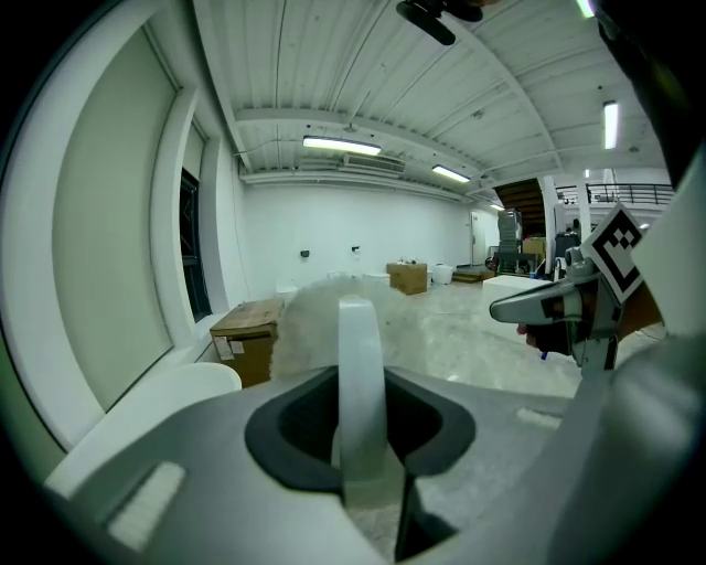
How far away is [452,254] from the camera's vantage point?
14.921 feet

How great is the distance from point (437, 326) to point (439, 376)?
2.969 feet

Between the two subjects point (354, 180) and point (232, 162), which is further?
point (354, 180)

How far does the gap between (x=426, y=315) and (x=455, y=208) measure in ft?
13.313

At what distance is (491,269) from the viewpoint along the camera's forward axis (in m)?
3.823

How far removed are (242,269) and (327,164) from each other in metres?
2.306

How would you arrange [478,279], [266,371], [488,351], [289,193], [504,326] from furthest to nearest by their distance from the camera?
1. [478,279]
2. [289,193]
3. [504,326]
4. [488,351]
5. [266,371]

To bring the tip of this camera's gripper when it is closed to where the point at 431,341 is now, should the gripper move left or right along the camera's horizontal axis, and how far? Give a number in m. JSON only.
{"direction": "right", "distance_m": 0.782}

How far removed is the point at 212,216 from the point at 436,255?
475.6 cm

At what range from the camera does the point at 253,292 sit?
2.610 meters

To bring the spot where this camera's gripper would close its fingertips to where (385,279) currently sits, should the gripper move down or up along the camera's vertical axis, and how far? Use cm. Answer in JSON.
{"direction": "up", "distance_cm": 16.3}

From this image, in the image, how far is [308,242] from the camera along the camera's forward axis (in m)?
3.061

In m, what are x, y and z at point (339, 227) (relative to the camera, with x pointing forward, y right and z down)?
(3.239, -0.288, -1.162)

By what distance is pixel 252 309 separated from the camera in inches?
50.49

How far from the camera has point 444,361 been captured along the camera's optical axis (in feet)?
4.013

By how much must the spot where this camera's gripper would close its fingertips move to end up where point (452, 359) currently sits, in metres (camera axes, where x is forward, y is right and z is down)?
(1.119, 0.834, 0.572)

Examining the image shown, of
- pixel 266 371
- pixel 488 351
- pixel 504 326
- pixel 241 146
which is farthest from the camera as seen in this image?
pixel 241 146

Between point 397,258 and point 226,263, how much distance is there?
10.995 feet

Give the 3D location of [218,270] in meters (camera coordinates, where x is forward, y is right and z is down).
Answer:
(1.503, -1.441, -0.158)

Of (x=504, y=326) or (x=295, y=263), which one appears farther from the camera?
(x=295, y=263)

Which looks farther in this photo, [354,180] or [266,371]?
[354,180]

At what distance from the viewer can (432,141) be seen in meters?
2.052

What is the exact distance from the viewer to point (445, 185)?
369.1 cm

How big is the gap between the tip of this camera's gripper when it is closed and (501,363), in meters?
1.624

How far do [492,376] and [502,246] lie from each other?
385.4 centimetres

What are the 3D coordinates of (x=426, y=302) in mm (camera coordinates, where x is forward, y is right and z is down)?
(2731, 1253, 298)

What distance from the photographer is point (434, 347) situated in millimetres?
1444
